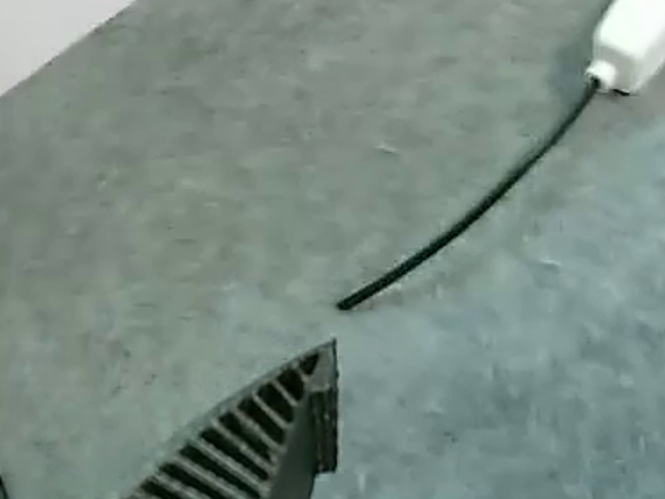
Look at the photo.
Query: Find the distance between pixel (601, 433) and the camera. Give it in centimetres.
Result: Looks like 24 centimetres.
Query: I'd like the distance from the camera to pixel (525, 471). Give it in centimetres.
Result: Maybe 25 centimetres.
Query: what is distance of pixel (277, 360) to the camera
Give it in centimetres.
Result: The depth is 30 centimetres.
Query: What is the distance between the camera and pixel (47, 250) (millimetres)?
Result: Roughly 379 millimetres.
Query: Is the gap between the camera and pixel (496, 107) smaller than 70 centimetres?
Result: Yes.
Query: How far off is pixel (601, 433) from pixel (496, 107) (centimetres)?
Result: About 13 centimetres.
